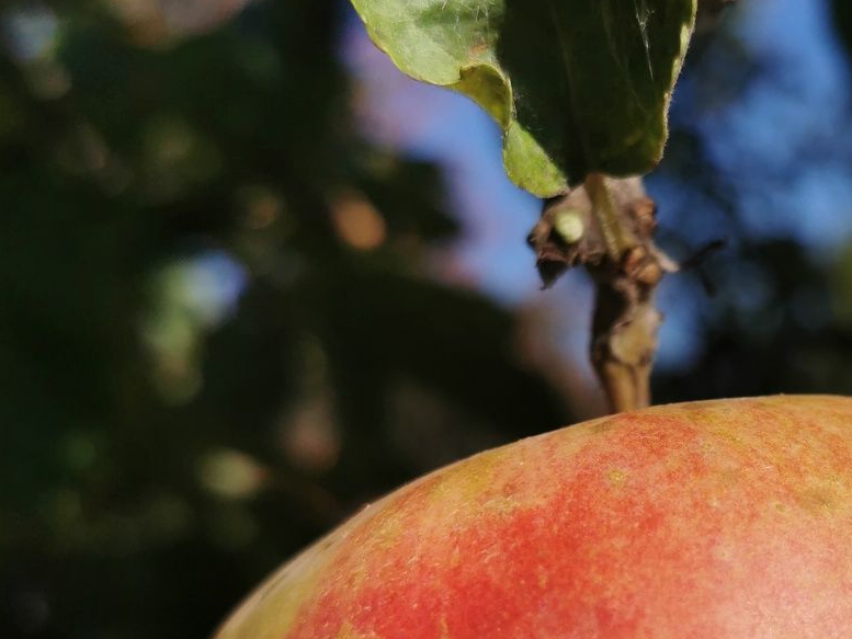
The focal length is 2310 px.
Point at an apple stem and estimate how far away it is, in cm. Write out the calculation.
Pixel: (615, 277)
Endpoints: (590, 173), (639, 407)
Apparent span = √((639 - 590)² + (407 - 173)²) = 239 px
Actual span ≈ 2.1 cm
Distance = focal length × actual span / apparent span = 2310 × 2.1 / 239 = 20.3 cm
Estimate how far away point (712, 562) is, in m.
0.176
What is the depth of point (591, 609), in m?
0.175
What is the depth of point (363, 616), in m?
0.182
